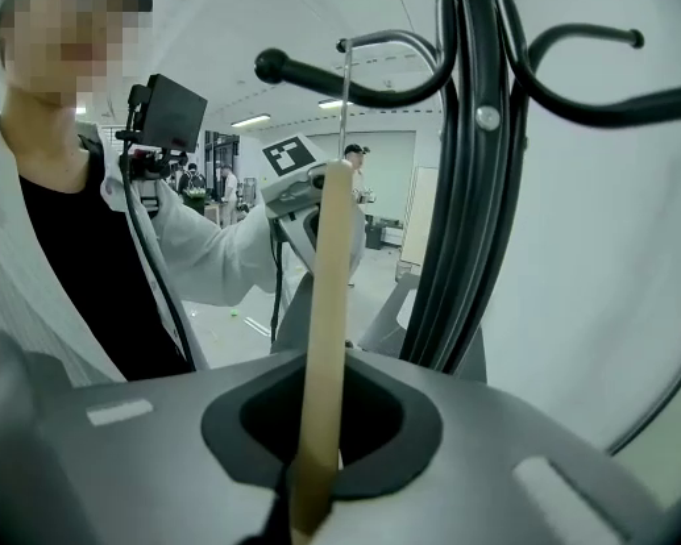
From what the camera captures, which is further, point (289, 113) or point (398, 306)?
point (289, 113)

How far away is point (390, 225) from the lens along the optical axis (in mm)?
4427

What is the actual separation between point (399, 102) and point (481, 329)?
105.6cm

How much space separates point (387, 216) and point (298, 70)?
4.63 metres

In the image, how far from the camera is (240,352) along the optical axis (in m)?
2.20

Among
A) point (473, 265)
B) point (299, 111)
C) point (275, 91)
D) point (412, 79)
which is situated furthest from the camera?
point (299, 111)

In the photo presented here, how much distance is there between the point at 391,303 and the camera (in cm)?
101.8

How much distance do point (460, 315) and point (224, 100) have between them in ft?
15.40

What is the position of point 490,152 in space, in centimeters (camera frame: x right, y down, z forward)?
(8.1, -6.2, 8.0)

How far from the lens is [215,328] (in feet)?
8.04

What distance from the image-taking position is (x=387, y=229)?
452.2cm

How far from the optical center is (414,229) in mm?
3300

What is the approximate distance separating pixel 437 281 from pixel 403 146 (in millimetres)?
4512

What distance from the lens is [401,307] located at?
97.0 centimetres

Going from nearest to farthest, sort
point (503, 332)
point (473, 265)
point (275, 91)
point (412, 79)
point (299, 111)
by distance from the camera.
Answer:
point (473, 265) → point (503, 332) → point (412, 79) → point (275, 91) → point (299, 111)

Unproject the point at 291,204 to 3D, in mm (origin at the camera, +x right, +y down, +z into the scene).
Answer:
(-60, -83, 232)

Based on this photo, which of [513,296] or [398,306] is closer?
[513,296]

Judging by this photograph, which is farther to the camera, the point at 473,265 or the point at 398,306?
the point at 398,306

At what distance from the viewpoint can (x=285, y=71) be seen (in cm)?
7.4

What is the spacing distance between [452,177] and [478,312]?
9.7 centimetres

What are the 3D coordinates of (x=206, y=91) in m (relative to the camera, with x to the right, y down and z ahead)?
(-2.300, -3.013, 2.155)

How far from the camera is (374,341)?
773 millimetres

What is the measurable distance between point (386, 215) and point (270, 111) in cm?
356.4
